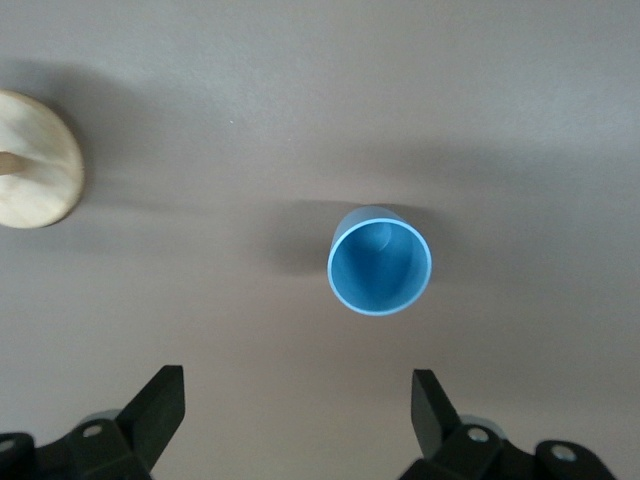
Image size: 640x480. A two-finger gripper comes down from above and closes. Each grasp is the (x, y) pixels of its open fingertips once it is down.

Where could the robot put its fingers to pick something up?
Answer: [[323, 256], [417, 222]]

